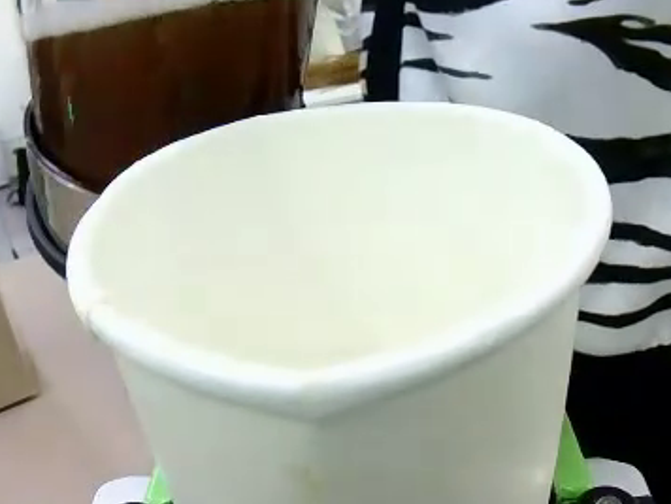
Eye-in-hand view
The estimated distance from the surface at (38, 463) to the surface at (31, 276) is 0.382 meters.
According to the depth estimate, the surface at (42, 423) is 0.448 meters from the camera.
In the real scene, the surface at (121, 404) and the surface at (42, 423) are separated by 0.060 meters, point to point.
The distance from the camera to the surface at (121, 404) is 0.462 meters.
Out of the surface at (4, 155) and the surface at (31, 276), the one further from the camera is the surface at (4, 155).
